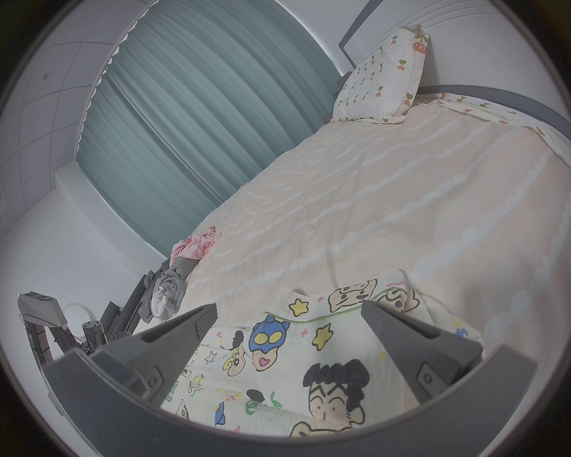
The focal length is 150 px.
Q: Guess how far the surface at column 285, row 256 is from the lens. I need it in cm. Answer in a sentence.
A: The distance between the lens and the surface at column 285, row 256 is 24.8 cm.
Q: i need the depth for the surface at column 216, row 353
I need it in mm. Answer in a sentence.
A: In this image, the depth of the surface at column 216, row 353 is roughly 181 mm.
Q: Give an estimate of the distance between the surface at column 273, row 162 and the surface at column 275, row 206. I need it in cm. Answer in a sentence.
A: A straight line from the surface at column 273, row 162 to the surface at column 275, row 206 would be 77.4 cm long.
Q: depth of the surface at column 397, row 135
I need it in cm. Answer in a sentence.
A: In camera coordinates, the surface at column 397, row 135 has a depth of 28.0 cm.
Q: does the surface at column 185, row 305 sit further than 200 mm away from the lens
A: yes
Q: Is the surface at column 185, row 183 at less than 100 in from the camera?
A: yes
